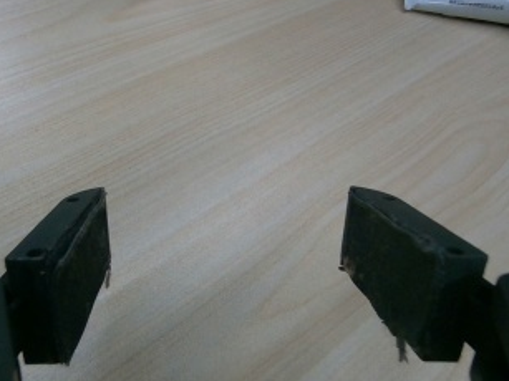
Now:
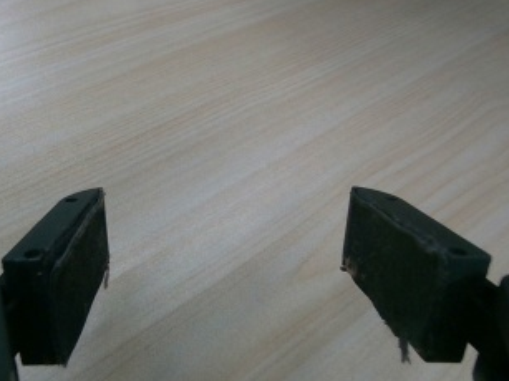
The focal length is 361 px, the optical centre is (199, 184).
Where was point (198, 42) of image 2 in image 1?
[162, 67]
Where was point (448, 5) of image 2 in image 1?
[415, 24]
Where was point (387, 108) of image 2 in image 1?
[355, 131]
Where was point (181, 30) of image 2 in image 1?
[145, 56]
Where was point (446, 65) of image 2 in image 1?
[414, 84]
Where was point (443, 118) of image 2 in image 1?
[412, 139]
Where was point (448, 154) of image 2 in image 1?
[417, 177]
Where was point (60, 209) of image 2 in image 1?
on the gripper
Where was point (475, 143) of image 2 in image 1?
[444, 164]
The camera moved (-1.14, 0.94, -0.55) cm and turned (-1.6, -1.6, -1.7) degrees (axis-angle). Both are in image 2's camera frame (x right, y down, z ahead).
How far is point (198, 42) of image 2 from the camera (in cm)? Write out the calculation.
Same point in image 1: (162, 67)
Lens distortion: small
Without the rotation = (162, 67) rotated by (1.6, 1.6, 1.7) degrees = (176, 55)
Shift in x = 176 − 198 = -22 px
Pixels from centre = 176 − 199 = -23 px
Depth = (focal length × move right − pixels from centre × move ahead) ÷ shift = (361 × (-1.14) − (-23) × (-0.55)) ÷ (-22) = (-411.54 − 12.65) ÷ (-22) = -424.19 ÷ (-22) = 19.3 cm
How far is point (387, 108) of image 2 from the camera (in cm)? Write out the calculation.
Same point in image 1: (355, 131)
Lens distortion: small
Without the rotation = (355, 131) rotated by (1.6, 1.6, 1.7) degrees = (370, 125)
Shift in x = 370 − 387 = -17 px
Pixels from centre = 370 − 199 = 171 px
Depth = (focal length × move right − pixels from centre × move ahead) ÷ shift = (361 × (-1.14) − 171 × (-0.55)) ÷ (-17) = (-411.54 − (-94.05)) ÷ (-17) = -317.49 ÷ (-17) = 18.7 cm
